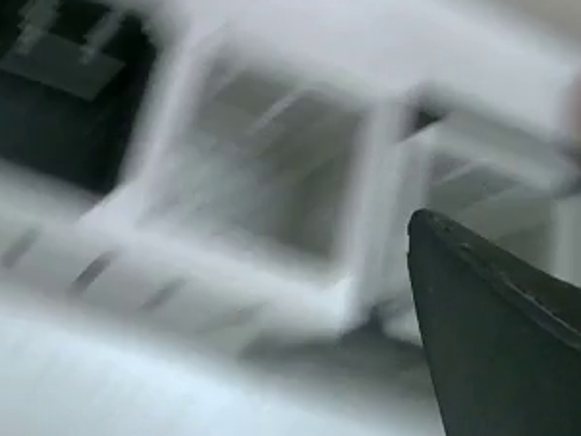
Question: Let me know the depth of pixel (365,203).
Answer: About 29.6 centimeters.

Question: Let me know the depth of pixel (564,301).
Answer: About 10.1 centimeters.

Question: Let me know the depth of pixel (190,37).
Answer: About 28.1 centimeters.

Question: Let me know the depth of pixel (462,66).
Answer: About 48.7 centimeters.

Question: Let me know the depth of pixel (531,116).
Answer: About 50.0 centimeters.

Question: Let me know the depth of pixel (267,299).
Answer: About 28.1 centimeters.

